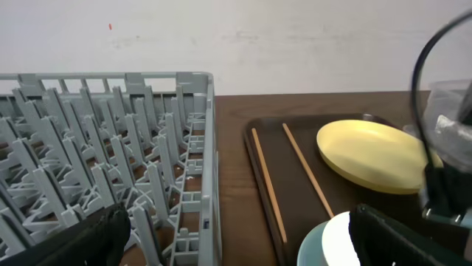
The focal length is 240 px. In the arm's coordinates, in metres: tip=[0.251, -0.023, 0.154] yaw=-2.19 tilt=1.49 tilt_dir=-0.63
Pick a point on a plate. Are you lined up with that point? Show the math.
Plate: at (371, 152)
Going straight down, the gripper lands: below the image
Error right in the image ≈ 0.230 m
Error up in the image ≈ 0.263 m
Image right, in the arm's axes = (cos(yaw), sin(yaw)) = (cos(-2.19), sin(-2.19)) = (-0.580, -0.814)
Image up, in the arm's axes = (-sin(yaw), cos(yaw)) = (0.814, -0.580)
Move = error right × image right + error up × image up = 0.230 × (-0.580, -0.814) + 0.263 × (0.814, -0.580) = (0.081, -0.340) m
New position = tip + move = (0.251, -0.023) + (0.081, -0.340) = (0.332, -0.363) m
Length of the move = √(0.081² + (-0.340)²) = 0.350 m
Lined up (within 0.02 m)? 0.350 ≥ 0.02, so no
